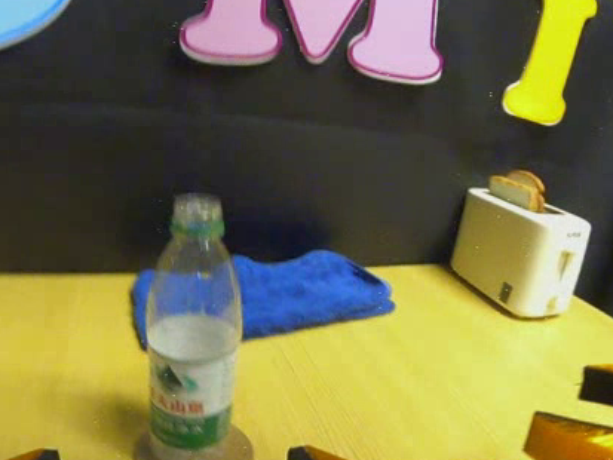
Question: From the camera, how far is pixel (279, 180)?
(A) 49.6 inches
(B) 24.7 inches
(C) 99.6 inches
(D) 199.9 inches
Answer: B

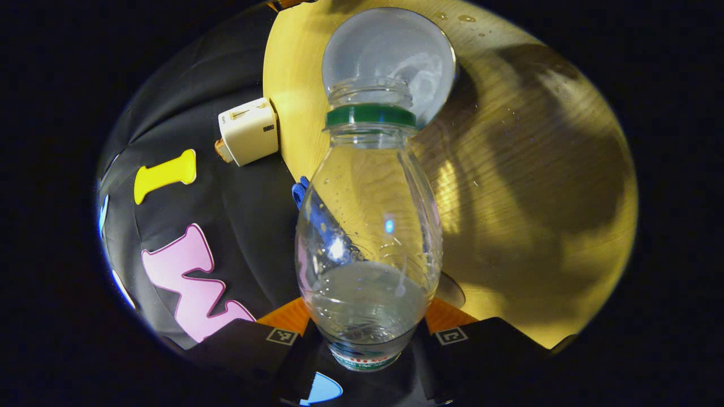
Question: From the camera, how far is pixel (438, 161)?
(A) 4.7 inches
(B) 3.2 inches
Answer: A

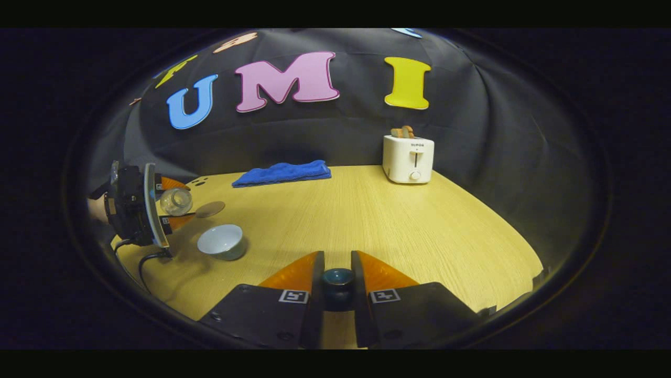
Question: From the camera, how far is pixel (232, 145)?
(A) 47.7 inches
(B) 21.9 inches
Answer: B

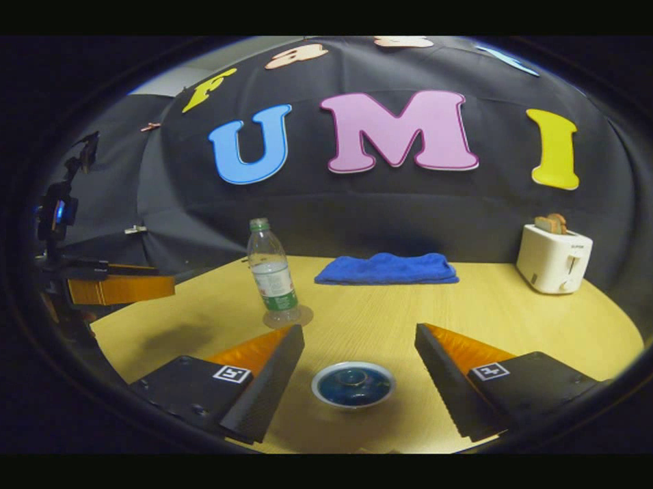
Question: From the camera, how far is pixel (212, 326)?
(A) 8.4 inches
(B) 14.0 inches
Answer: B

